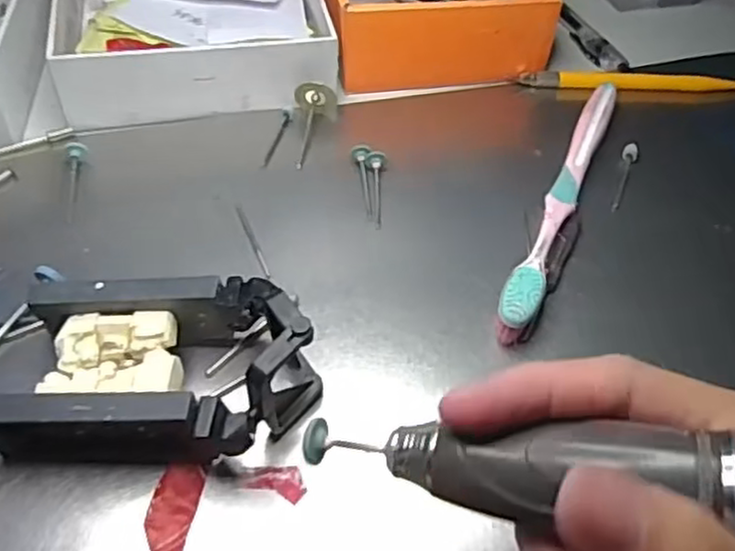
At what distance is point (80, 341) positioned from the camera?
0.245 meters

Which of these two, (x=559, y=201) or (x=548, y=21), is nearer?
(x=559, y=201)

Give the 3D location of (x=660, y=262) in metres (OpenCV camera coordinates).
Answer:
(0.131, -0.006, 0.300)

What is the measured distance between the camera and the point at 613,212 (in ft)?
1.029

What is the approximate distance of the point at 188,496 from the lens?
0.230m

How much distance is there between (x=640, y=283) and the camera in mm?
291

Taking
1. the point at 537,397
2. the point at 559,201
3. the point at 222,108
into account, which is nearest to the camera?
the point at 537,397

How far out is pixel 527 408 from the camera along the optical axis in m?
0.154

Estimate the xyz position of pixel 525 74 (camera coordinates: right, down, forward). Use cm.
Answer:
(9.1, -11.5, 37.6)

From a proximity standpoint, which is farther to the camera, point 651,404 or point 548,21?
point 548,21

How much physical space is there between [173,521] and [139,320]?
0.064m

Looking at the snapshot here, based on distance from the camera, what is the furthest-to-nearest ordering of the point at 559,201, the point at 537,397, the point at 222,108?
the point at 222,108 → the point at 559,201 → the point at 537,397

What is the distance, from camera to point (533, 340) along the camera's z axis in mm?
265

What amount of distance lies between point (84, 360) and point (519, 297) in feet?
0.497

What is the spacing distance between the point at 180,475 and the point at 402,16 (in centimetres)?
23.6

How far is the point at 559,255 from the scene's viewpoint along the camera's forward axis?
285mm

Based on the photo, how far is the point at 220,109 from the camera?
1.157ft

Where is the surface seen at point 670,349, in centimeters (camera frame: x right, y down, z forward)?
(11.9, 2.8, 26.6)

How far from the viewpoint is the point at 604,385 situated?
0.157m

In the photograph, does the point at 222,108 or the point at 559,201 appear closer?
the point at 559,201

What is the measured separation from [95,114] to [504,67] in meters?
0.214
